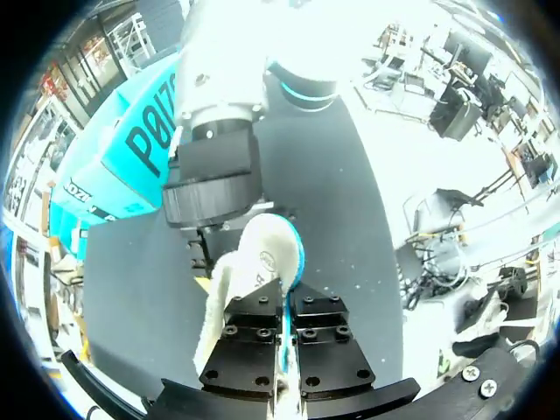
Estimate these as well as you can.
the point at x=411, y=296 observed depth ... 74.3 cm
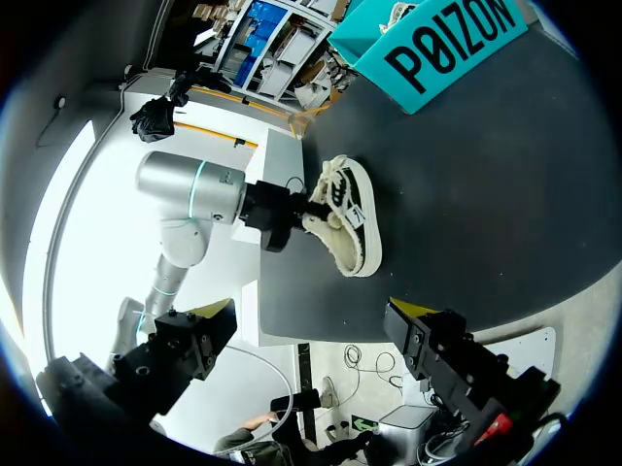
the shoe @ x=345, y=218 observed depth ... 32.9 cm
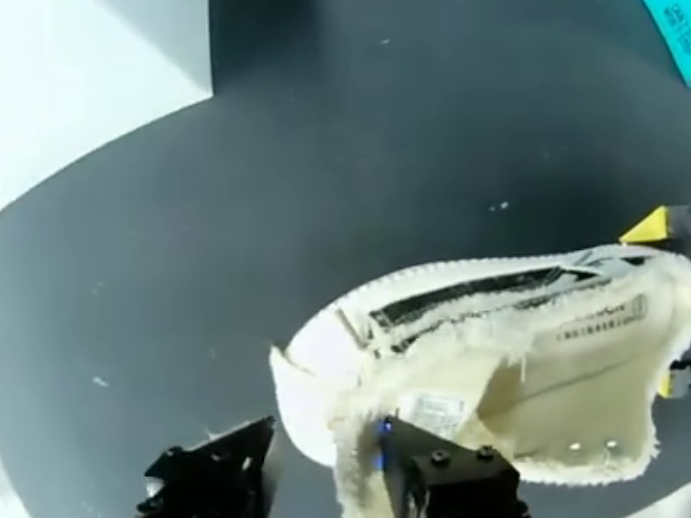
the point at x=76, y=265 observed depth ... 22.6 cm
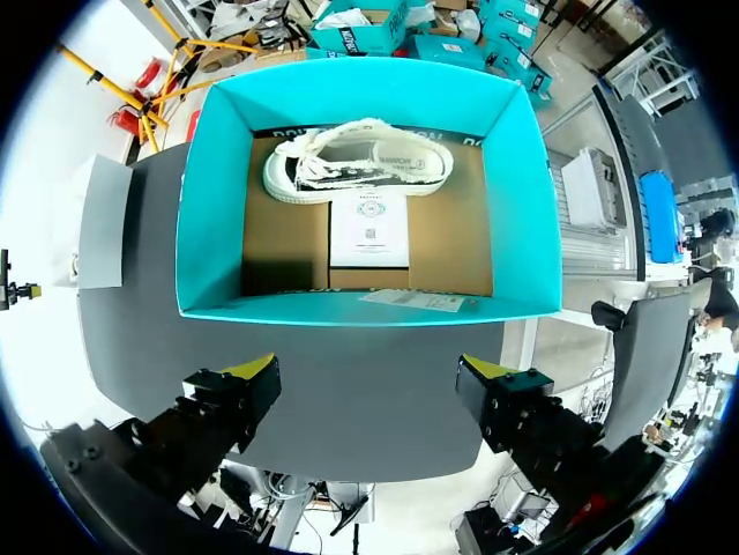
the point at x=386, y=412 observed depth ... 35.4 cm
